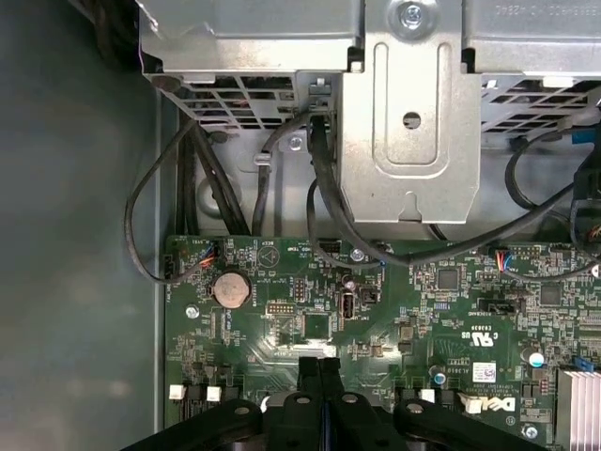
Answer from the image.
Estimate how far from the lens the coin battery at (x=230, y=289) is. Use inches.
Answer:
8.2 in
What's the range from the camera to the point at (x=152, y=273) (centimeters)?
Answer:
20.4 cm
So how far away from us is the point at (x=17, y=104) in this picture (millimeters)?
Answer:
104 mm
